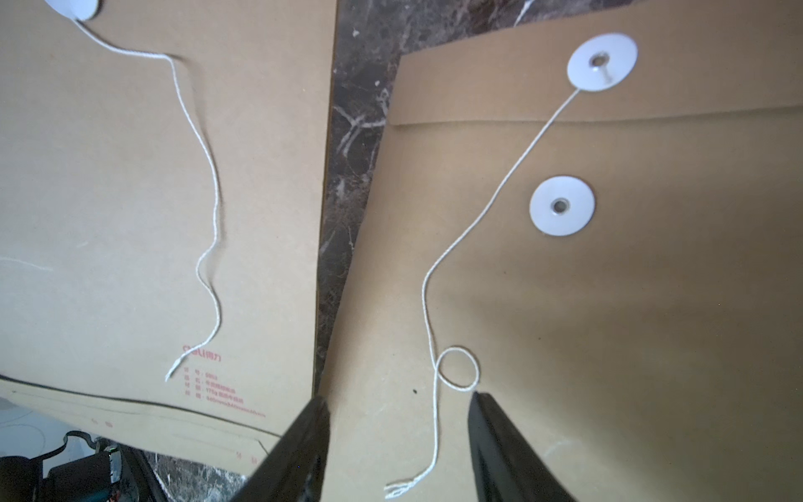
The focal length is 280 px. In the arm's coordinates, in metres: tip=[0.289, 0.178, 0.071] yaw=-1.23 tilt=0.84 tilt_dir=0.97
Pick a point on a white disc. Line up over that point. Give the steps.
White disc: pixel (561, 203)
Going straight down, the gripper lands at: (462, 376)
Gap right in the picture ≈ 0.050 m
Gap up in the picture ≈ 0.075 m
Picture right, in the arm's axes = (cos(yaw), sin(yaw)) = (cos(-1.23), sin(-1.23)) = (0.334, -0.942)
Picture up, in the arm's axes = (-sin(yaw), cos(yaw)) = (0.942, 0.334)
Move = gap right × picture right + gap up × picture up = 0.050 × (0.334, -0.942) + 0.075 × (0.942, 0.334) = (0.087, -0.022) m
New position = tip + move = (0.289, 0.178) + (0.087, -0.022) = (0.376, 0.156) m
Length of the move = √(0.087² + (-0.022)²) = 0.090 m
Lined up before the move (within 0.02 m)? 0.090 ≥ 0.02, so no
